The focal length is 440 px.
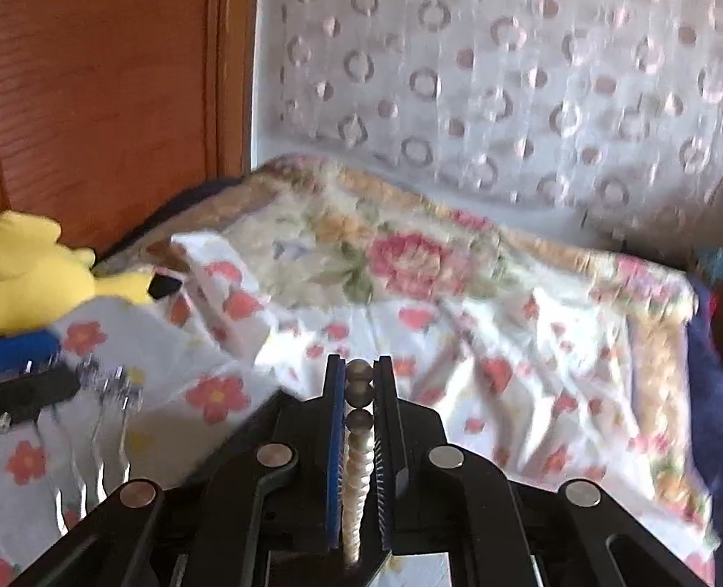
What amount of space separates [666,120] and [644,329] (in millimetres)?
1113

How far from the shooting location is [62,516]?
0.790 ft

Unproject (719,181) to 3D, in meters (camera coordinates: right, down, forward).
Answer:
(1.574, -0.455, 1.408)

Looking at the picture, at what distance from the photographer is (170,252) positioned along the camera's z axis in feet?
2.803

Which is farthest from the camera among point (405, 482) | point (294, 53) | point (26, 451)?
point (294, 53)

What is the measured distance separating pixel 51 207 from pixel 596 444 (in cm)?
113.2

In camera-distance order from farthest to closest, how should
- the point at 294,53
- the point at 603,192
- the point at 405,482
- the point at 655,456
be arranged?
the point at 294,53, the point at 603,192, the point at 655,456, the point at 405,482

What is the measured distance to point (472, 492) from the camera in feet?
0.231

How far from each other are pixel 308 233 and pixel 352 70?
46.62 inches

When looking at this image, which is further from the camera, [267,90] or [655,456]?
[267,90]

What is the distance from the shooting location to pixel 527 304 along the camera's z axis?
911 millimetres

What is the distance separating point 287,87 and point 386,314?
5.337ft

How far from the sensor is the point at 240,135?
212.4cm

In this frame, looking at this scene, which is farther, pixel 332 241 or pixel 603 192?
pixel 603 192

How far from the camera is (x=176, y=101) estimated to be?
40.16 inches

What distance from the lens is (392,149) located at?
2013 mm

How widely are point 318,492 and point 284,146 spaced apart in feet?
7.626

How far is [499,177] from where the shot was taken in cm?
188.7

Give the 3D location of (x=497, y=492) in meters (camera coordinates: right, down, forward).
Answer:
(0.024, 0.036, 0.070)

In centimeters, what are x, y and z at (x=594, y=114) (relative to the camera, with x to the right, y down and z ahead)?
(99.0, -73.7, 155.3)

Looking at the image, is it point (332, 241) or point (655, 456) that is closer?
point (655, 456)

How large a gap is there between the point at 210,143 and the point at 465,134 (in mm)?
1139

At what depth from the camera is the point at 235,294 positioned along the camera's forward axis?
29.29 inches
